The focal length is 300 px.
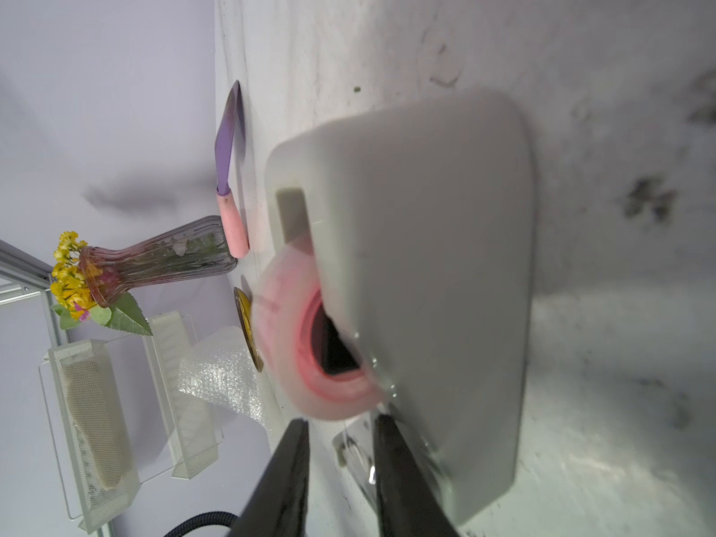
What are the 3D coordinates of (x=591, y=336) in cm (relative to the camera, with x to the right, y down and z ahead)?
(5.5, 1.5, 7.5)

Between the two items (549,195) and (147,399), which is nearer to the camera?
(549,195)

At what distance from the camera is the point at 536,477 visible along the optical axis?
0.323 ft

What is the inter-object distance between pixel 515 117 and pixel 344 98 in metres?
0.09

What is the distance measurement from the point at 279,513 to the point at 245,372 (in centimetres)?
66.2

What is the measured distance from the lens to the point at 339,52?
13.0cm

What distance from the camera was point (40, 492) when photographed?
2.002 feet

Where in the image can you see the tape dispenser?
(426, 278)

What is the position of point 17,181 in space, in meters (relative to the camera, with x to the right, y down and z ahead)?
(-0.483, -0.115, 0.391)

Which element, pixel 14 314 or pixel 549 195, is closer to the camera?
pixel 549 195

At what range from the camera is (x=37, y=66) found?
0.904ft

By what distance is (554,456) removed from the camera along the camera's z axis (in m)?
0.09

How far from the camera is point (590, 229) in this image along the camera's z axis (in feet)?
0.23

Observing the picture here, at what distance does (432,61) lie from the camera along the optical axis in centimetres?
9.1

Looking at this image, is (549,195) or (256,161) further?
(256,161)

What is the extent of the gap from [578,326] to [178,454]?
811 mm

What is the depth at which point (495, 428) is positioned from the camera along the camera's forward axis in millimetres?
91

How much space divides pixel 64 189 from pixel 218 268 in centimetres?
25.5
